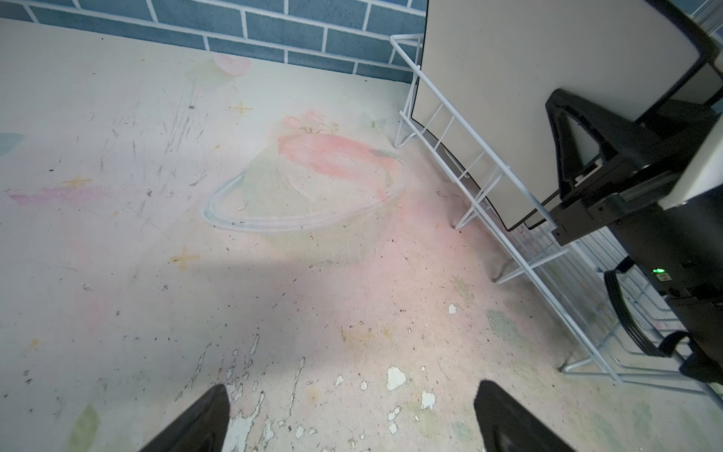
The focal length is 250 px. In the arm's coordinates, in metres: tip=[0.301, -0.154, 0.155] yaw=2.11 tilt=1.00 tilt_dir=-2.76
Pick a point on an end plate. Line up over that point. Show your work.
End plate: pixel (508, 78)
Going straight down, the gripper lands at: (306, 398)
Error right in the image ~ 0.145 m
Error up in the image ~ 0.233 m
Image right, in the arm's axes = (cos(yaw), sin(yaw)) = (cos(2.11), sin(2.11)) = (-0.513, 0.858)
Image up, in the arm's axes = (-sin(yaw), cos(yaw)) = (-0.858, -0.513)
Move = error right * image right + error up * image up = 0.145 * (-0.513, 0.858) + 0.233 * (-0.858, -0.513) = (-0.274, 0.005) m
New position = tip + move = (0.301, -0.154) + (-0.274, 0.005) = (0.027, -0.149) m
Distance to move = sqrt((-0.274)**2 + 0.005**2) = 0.274 m
Lined up already (within 0.02 m)? 0.274 >= 0.02, so no
